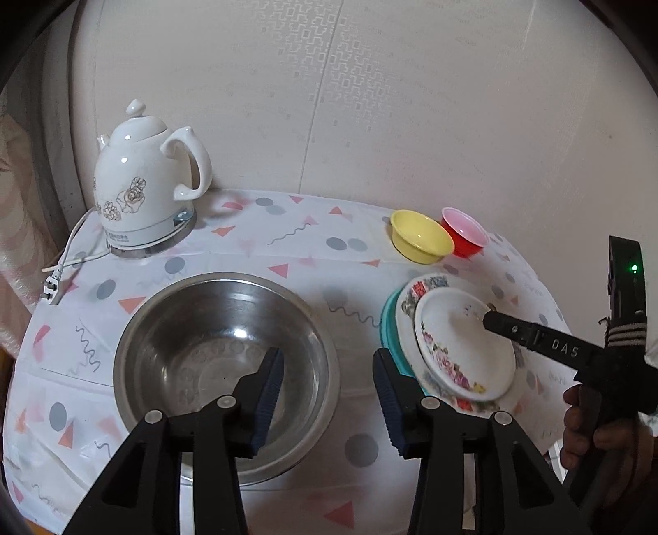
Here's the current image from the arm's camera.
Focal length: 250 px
Looking through the camera, the point at (249, 268) is about 30 cm away.
The point at (358, 82) and the point at (249, 268) are 35 cm apart.
Of the point at (434, 464) and the point at (358, 82), the one in front from the camera's view is the point at (434, 464).
The point at (408, 220) and the point at (434, 464) sit about 43 cm from each other.
The camera is separated from the point at (408, 220) by 42 cm.
The range from the camera to the point at (274, 490) is 15 cm.
